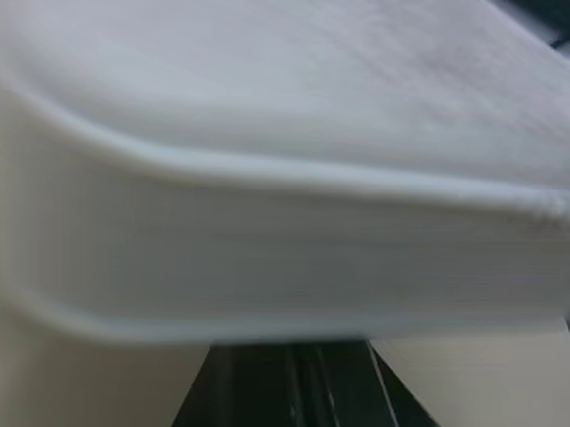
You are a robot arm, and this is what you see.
**Between pixel 517,236 and pixel 345,398, what's the distance (cm)? Roughly is fine.**
3 cm

**is the camera less than 4 cm away from pixel 491,225
[A] No [B] Yes**
[A]

**Camera distance of pixel 345,398?
[A] 35 cm [B] 11 cm [C] 6 cm [D] 20 cm**
[C]

**What distance separates pixel 471,219 from pixel 342,334 (cm)? Roughly is fine.**
2 cm

